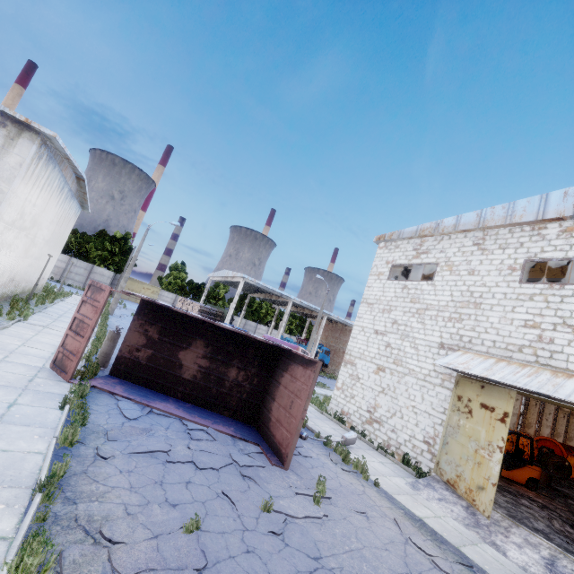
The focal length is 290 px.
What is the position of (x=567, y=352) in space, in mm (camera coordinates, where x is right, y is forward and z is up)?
(9209, 9430, -2166)

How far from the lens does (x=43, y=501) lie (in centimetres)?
427

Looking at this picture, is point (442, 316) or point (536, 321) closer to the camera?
point (536, 321)

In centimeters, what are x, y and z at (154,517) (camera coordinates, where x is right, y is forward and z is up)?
(-218, 473, -380)

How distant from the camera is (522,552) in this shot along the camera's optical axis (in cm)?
777

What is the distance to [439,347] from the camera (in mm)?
12859

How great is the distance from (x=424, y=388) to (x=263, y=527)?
9.82 meters

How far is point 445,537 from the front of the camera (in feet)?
24.4

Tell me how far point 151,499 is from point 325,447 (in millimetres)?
7387

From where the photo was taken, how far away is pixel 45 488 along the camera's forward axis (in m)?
4.57

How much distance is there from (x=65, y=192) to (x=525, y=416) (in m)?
45.6

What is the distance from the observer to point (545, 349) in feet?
32.5

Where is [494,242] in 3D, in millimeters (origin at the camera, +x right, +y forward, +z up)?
(9128, 12617, 1952)

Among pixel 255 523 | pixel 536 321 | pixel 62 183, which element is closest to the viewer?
pixel 255 523

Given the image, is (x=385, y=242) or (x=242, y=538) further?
(x=385, y=242)

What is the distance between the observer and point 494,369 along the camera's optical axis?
10039 millimetres

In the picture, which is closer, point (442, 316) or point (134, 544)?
point (134, 544)

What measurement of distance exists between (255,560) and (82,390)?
640cm

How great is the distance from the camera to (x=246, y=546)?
4.82m

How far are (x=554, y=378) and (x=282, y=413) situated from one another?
8.53m

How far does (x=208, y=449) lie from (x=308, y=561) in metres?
3.59

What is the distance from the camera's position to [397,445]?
1277 cm

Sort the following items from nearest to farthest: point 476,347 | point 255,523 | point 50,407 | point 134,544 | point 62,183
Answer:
1. point 134,544
2. point 255,523
3. point 50,407
4. point 476,347
5. point 62,183
